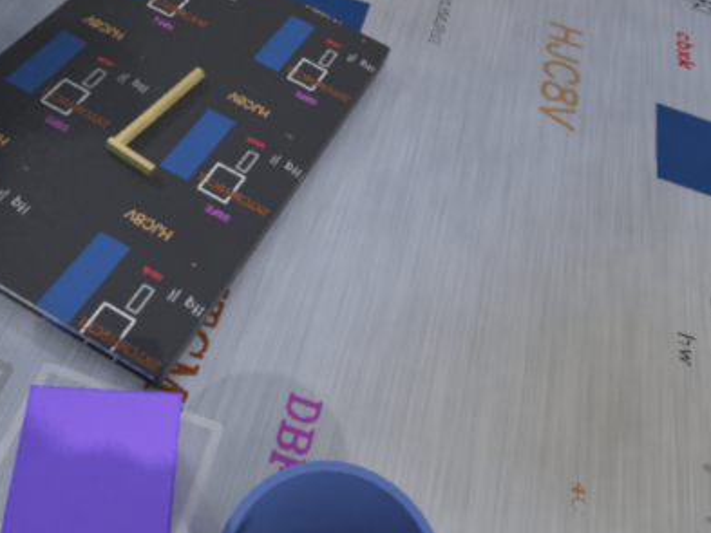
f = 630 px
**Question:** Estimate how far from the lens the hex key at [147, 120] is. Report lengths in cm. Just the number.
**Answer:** 30.4

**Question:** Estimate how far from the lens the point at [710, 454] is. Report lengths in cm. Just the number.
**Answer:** 31.5

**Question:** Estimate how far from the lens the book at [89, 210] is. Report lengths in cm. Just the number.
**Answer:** 27.6

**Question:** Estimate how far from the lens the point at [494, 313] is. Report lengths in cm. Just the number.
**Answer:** 32.3

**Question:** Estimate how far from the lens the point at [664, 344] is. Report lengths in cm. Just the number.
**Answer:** 34.1

